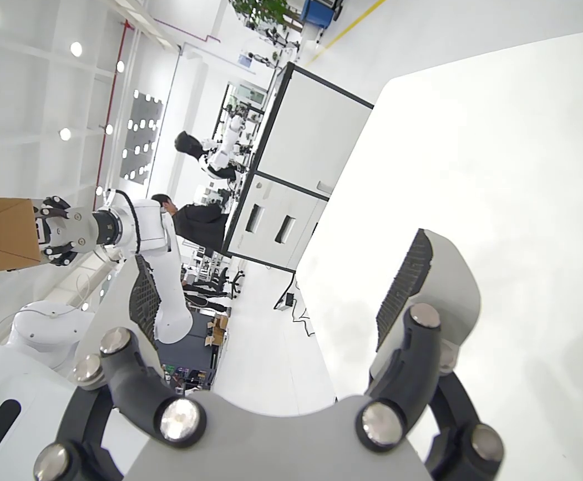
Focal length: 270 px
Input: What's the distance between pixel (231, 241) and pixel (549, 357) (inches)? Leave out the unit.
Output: 40
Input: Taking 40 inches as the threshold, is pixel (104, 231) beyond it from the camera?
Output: No.
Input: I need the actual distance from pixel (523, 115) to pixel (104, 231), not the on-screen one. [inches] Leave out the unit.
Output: 25
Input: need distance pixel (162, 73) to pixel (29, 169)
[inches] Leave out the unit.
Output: 120
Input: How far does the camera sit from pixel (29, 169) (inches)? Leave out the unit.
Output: 140
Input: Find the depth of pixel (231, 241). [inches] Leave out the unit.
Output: 44
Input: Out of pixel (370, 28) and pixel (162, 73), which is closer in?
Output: pixel (370, 28)
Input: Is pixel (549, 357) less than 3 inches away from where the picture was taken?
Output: No.
